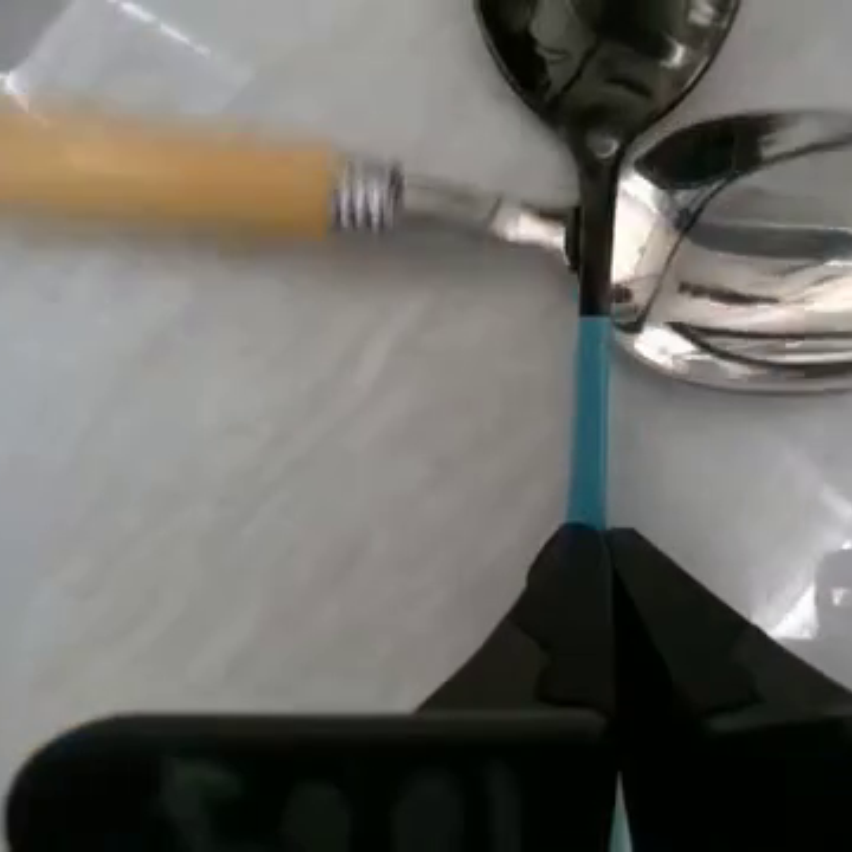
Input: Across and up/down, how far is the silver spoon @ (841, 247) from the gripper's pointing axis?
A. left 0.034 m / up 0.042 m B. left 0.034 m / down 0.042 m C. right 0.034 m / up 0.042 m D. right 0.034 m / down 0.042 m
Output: C.
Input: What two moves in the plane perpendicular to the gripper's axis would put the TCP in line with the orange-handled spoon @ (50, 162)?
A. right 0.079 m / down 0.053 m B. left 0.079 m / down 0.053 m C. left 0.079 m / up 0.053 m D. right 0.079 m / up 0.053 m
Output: C.
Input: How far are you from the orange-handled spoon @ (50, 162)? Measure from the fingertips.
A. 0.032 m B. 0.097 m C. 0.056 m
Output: B.
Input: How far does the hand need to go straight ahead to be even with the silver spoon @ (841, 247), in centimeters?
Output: 1.4 cm
